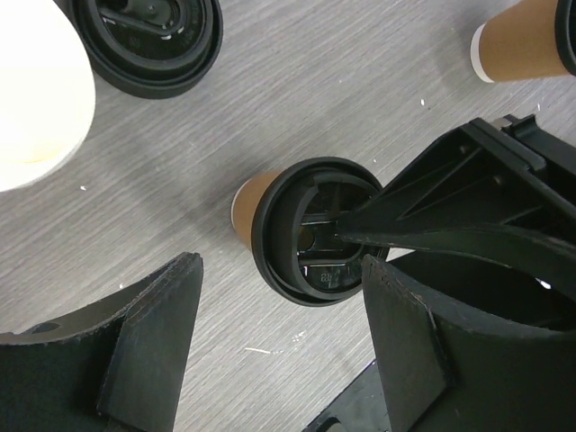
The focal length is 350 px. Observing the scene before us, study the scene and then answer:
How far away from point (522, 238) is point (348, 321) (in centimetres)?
24.7

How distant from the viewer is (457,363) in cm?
6.9

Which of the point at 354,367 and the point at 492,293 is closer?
the point at 492,293

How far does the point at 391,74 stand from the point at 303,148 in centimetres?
11.6

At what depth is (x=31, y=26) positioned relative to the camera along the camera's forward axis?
0.132 m

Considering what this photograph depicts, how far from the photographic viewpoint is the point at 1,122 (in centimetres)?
13.1

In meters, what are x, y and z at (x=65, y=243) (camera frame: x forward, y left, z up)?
(0.234, 0.149, -0.017)

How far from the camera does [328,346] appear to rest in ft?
1.093

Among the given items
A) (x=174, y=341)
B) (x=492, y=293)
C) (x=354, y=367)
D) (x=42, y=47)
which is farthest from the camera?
(x=354, y=367)

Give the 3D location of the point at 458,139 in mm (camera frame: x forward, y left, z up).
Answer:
(166, -80, 37)

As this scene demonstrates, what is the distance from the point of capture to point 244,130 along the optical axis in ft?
0.904

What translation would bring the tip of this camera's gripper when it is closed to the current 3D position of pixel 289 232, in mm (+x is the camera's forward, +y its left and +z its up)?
(27, -4, 11)

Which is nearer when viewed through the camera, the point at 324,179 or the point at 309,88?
the point at 324,179

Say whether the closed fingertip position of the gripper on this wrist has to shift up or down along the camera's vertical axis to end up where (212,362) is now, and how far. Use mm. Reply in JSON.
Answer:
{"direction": "down", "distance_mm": 100}

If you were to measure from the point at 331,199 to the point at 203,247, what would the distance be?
12.5cm

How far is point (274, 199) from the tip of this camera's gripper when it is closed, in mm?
46

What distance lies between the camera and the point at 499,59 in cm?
33.9

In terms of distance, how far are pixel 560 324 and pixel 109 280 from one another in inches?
10.26

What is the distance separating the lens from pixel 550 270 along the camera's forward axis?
11.0 centimetres

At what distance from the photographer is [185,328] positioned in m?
0.126

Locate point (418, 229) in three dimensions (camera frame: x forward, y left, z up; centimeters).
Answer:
(15.3, -5.6, -0.5)

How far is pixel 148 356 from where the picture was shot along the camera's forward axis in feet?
0.300

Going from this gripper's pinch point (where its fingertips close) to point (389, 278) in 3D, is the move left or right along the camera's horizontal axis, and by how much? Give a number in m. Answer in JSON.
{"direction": "right", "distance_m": 0.035}

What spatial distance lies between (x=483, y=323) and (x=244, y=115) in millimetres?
237

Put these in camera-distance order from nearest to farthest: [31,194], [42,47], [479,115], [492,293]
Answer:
1. [42,47]
2. [492,293]
3. [31,194]
4. [479,115]

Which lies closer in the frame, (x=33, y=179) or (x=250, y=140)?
(x=33, y=179)

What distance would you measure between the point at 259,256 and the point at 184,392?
0.167 m
